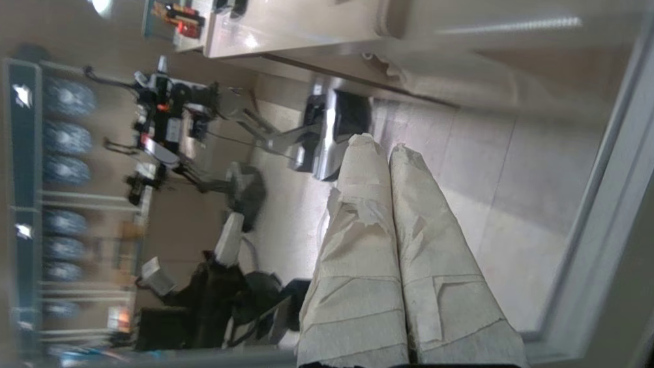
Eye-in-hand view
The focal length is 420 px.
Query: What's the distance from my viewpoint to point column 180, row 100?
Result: 1.532 metres
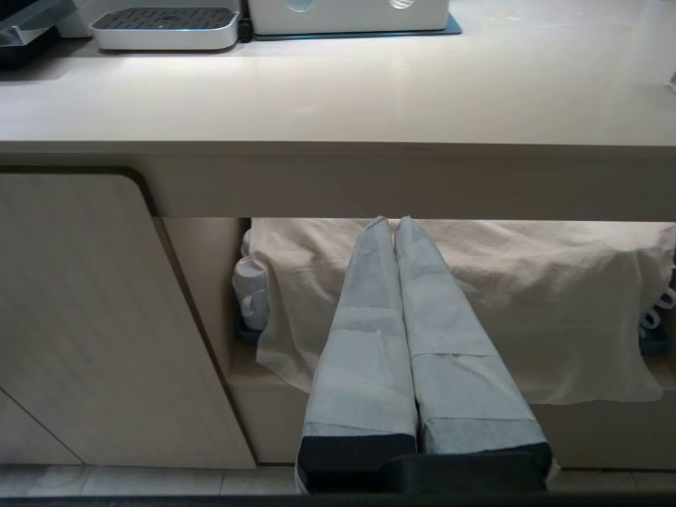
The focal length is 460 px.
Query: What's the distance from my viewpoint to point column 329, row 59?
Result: 0.598 metres
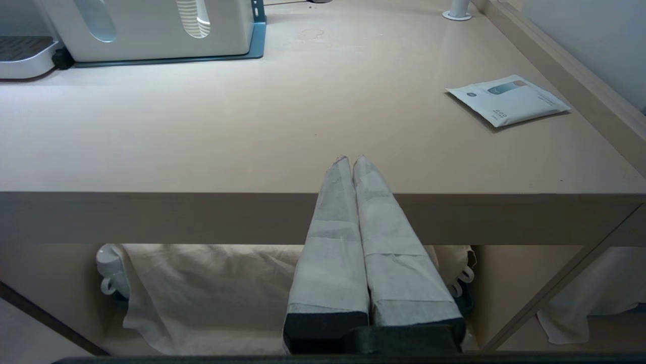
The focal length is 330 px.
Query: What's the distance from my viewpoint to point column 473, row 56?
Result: 0.529 metres
